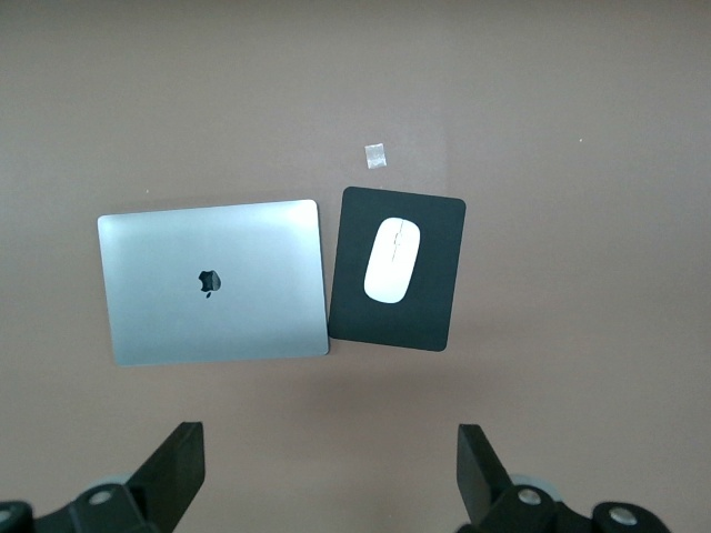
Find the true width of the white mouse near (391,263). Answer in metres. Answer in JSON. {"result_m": 0.057}
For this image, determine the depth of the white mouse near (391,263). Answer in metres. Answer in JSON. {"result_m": 0.571}
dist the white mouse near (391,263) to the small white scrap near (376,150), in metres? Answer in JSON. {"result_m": 0.150}
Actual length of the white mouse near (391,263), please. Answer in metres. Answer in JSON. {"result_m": 0.112}
